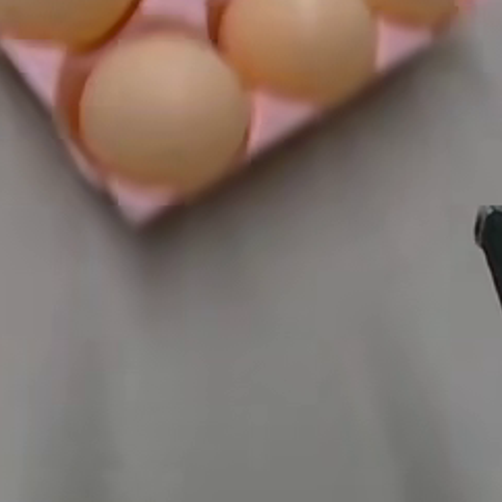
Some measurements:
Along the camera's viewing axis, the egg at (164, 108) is 18 centimeters out.
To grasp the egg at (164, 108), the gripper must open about 4 centimeters.
